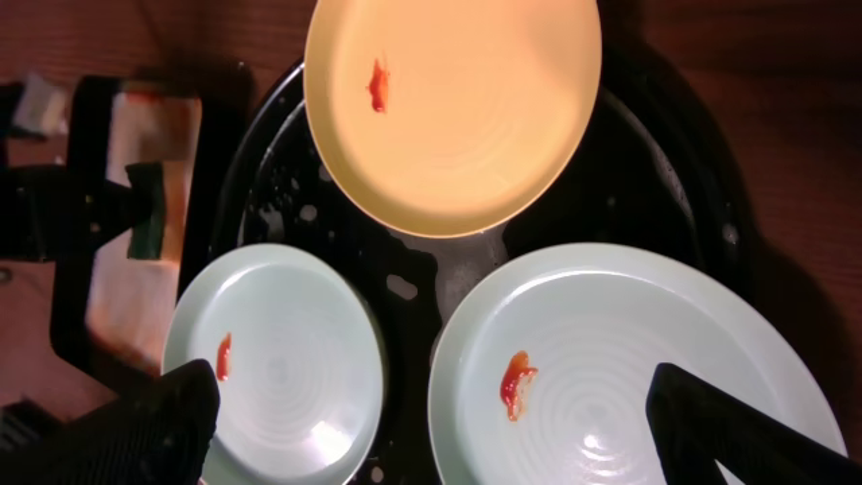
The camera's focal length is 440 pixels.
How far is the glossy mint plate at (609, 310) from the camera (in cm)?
20.2
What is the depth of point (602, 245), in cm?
20.9
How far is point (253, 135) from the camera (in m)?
0.334
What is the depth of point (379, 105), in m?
0.280
